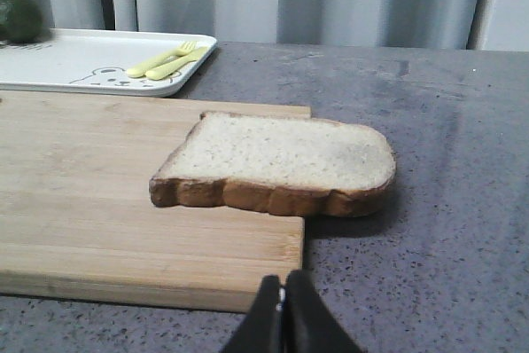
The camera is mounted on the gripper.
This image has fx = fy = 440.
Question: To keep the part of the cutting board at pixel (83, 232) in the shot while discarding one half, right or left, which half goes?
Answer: right

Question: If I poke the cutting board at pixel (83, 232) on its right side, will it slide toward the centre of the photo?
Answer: no

